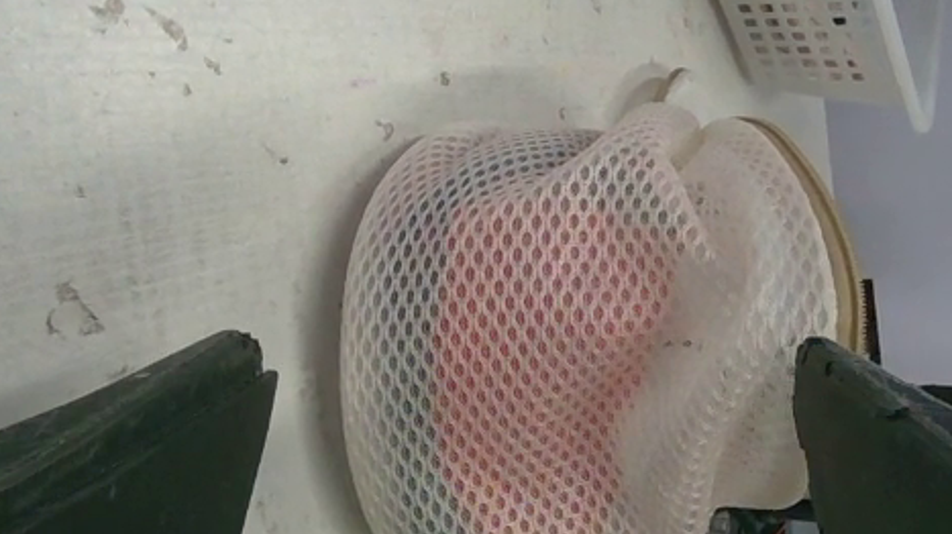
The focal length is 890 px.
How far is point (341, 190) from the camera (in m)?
0.27
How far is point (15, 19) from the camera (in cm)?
19.1
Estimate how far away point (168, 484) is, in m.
0.11
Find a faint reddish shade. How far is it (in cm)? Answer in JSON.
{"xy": [557, 280], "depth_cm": 23.0}
